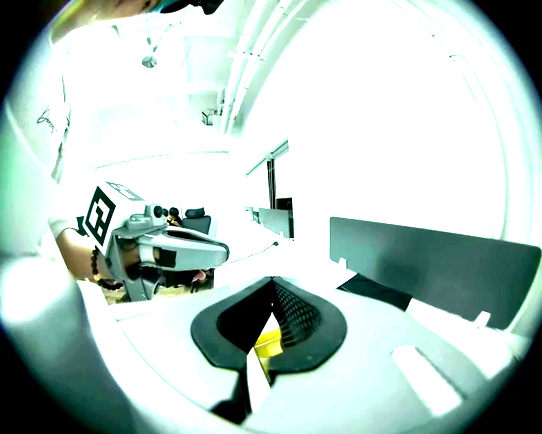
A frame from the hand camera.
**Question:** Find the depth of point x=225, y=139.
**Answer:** 2.81 m

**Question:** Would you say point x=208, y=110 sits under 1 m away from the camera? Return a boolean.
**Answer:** False

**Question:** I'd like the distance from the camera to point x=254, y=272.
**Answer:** 0.62 m

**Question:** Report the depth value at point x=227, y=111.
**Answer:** 1.99 m

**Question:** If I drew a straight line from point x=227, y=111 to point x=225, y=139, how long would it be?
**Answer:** 0.88 m

